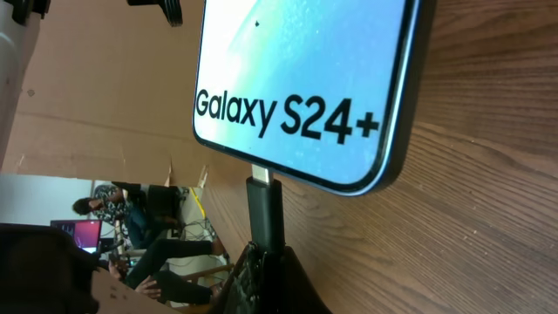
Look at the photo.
Operator: Say how far the point at (193, 79) is from the point at (399, 38). (Unit: centimeters)
Robot: ~78.9 cm
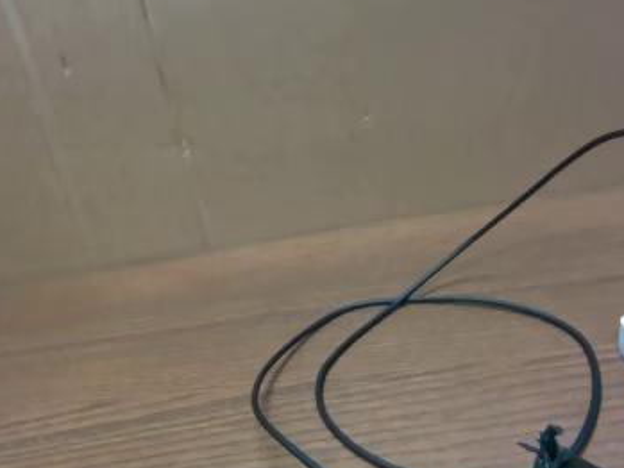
Operator: Say how far the point at (598, 124) is from the point at (102, 163). (Unit: centimeters)
Robot: ~50.5 cm
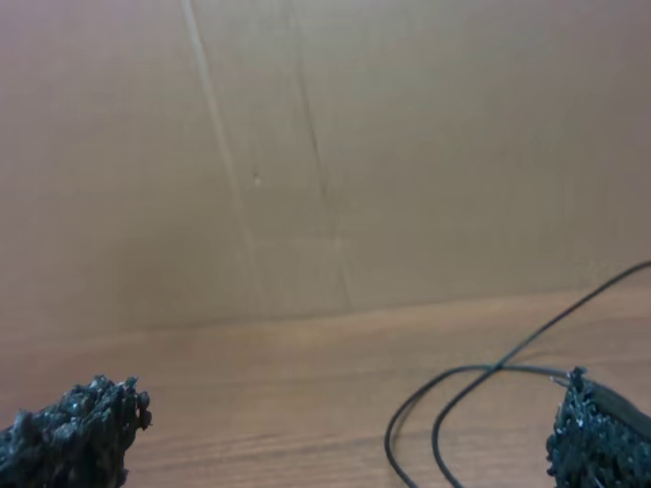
Operator: Say how far the point at (395, 424) is from the point at (555, 109). (Unit: centimeters)
Robot: ~42.0 cm
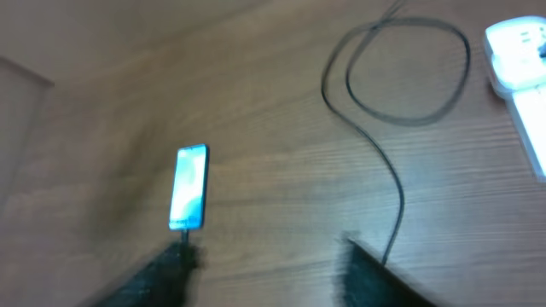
Operator: Say how far the point at (308, 151) is from the point at (34, 207). (Unit: centimeters)
Robot: ~77.8 cm
